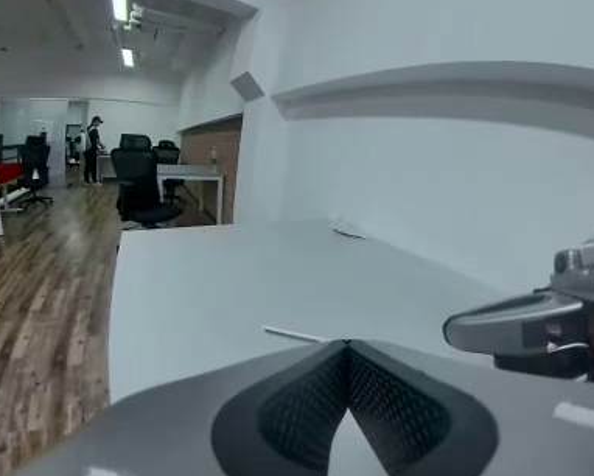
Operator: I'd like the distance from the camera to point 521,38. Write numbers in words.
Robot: thirty-five centimetres
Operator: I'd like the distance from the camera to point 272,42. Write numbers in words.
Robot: one hundred forty-two centimetres
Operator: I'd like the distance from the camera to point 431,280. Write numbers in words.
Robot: sixty-eight centimetres
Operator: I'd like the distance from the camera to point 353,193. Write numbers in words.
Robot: one hundred eighteen centimetres
